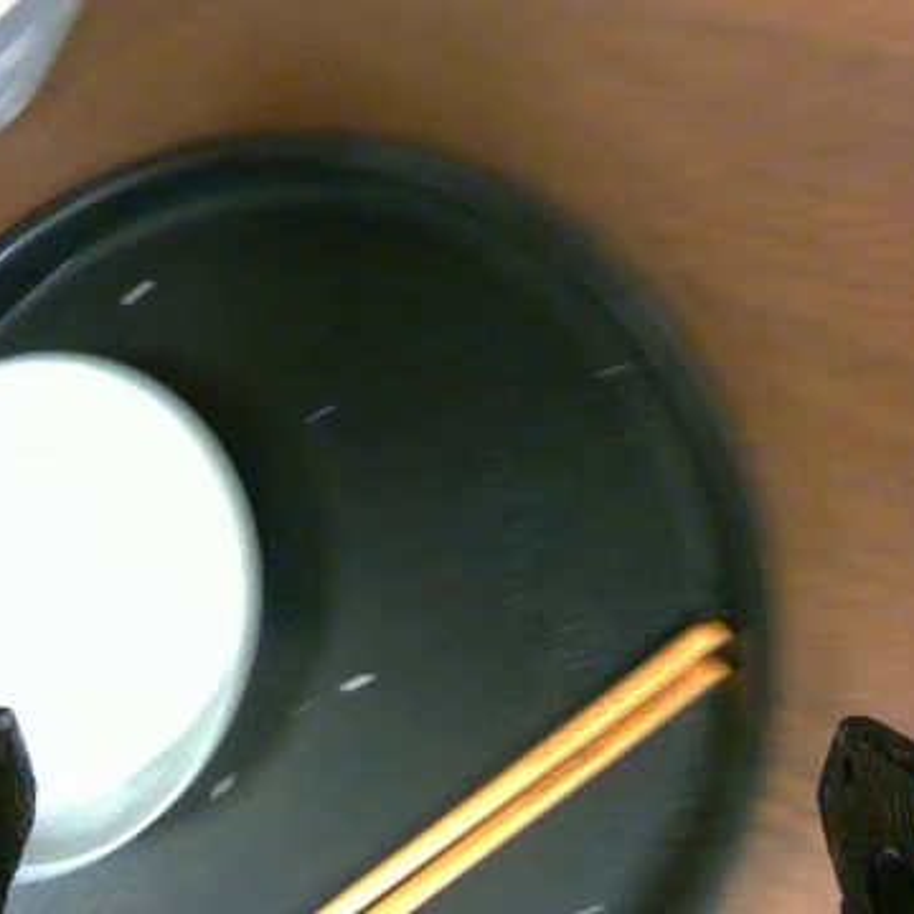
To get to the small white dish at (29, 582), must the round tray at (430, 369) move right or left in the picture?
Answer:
left
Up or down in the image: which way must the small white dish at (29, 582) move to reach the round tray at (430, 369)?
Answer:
up
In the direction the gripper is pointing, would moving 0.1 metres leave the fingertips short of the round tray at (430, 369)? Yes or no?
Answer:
yes
